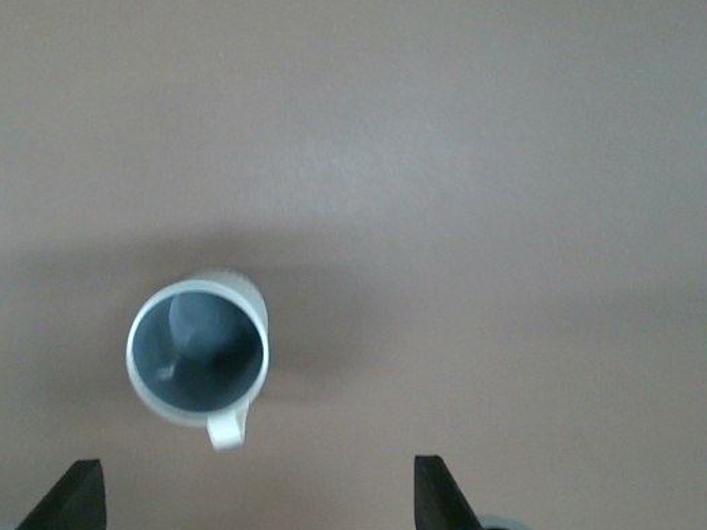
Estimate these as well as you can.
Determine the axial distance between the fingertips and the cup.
23.1 cm
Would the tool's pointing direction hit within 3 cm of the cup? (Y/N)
N
